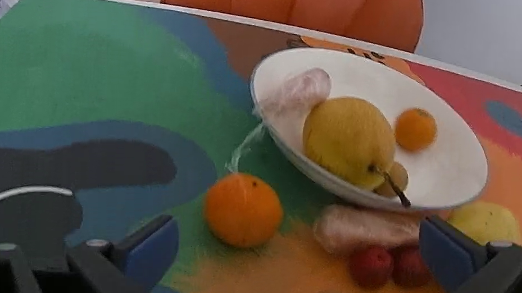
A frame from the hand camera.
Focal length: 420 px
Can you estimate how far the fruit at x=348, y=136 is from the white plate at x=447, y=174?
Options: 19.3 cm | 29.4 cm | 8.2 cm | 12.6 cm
12.6 cm

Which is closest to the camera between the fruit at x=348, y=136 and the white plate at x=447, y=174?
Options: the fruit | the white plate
the fruit

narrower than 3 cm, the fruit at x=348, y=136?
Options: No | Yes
No

